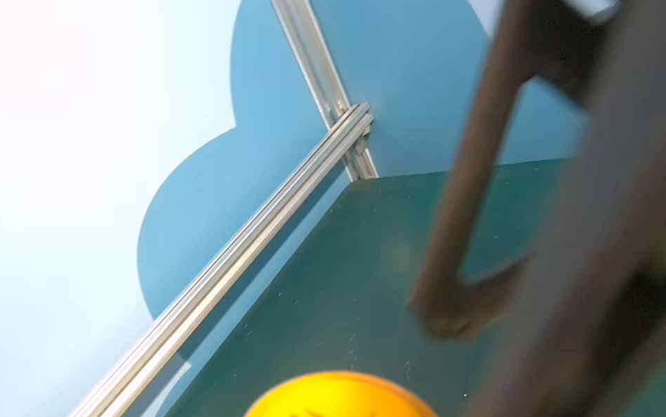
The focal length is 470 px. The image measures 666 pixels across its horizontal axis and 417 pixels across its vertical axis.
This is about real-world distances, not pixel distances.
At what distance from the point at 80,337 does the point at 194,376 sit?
0.441 feet

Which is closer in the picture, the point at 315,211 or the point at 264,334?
the point at 264,334

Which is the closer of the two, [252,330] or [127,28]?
[127,28]

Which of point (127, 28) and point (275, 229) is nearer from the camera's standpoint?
point (127, 28)

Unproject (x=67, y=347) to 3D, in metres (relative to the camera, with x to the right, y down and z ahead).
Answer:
(-0.266, 0.132, 0.457)

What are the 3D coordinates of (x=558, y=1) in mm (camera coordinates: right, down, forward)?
(46, -39, 102)

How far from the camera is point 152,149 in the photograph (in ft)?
1.72

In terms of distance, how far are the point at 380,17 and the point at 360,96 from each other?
0.374 ft

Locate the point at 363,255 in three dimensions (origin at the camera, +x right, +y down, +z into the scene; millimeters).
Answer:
(37, 58, 575)

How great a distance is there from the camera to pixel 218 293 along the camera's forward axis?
0.53m

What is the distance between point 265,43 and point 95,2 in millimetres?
213

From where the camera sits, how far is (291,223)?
654 millimetres

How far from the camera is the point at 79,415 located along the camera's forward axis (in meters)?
0.43

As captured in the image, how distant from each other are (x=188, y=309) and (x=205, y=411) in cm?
10.4

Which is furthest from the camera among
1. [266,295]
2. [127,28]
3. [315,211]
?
[315,211]

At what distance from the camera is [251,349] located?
1.713 feet

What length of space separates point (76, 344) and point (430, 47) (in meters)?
0.52

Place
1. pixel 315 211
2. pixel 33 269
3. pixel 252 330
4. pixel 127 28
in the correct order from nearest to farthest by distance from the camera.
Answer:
pixel 33 269 → pixel 127 28 → pixel 252 330 → pixel 315 211

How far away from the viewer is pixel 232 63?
601 mm

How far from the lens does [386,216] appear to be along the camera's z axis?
621 mm

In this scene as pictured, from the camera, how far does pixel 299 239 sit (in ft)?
2.18

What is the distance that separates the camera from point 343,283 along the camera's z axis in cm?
54.8

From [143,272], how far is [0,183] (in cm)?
15.6
